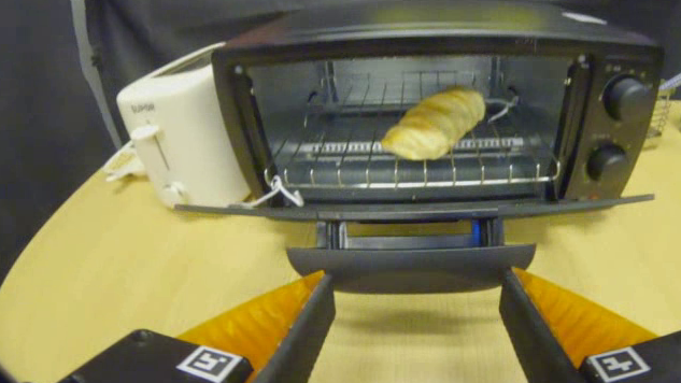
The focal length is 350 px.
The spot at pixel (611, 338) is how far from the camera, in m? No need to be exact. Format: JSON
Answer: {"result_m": 0.07}
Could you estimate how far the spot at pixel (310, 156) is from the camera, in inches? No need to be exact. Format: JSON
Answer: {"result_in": 14}
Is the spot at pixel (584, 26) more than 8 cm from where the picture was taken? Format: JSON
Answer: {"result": true}
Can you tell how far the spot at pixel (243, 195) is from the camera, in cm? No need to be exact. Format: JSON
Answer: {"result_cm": 37}
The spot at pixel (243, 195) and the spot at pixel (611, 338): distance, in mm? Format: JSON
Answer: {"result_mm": 352}
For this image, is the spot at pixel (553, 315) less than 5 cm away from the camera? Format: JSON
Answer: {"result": false}
